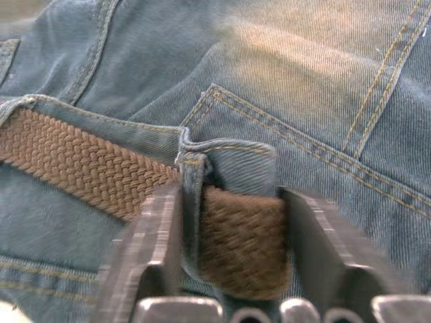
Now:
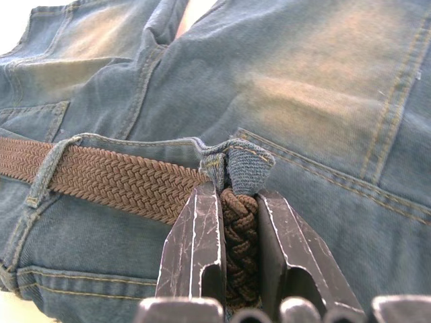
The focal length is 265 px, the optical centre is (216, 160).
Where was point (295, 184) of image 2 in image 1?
hidden
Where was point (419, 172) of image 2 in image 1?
[405, 147]
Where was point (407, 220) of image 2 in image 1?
[384, 199]
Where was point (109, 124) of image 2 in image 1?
[65, 71]
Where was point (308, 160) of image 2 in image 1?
[287, 126]
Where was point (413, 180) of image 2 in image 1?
[397, 155]
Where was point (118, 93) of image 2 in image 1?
[76, 34]
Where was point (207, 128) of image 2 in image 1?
[177, 82]
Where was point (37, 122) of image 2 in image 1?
out of view
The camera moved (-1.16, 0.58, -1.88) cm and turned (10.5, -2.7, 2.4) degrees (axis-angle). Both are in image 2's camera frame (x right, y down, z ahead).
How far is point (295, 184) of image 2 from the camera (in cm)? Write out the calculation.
In image 1: hidden, so can't triangulate
Depth ≈ 15.0 cm
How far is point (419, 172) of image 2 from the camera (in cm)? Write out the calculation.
In image 1: (405, 147)
Lens distortion: small
Without the rotation = (405, 147) rotated by (-10.5, 2.7, -2.4) degrees = (426, 188)
Disparity in y = 188 - 172 = 16 px
Pixels from centre = 188 - 160 = 28 px
Depth = (focal length * move down - pixels from centre * move ahead) / disparity = (265 * 0.58 - 28 * (-1.88)) / 16 = (153.7 - (-52.64)) / 16 = 206.34 / 16 = 12.9 cm
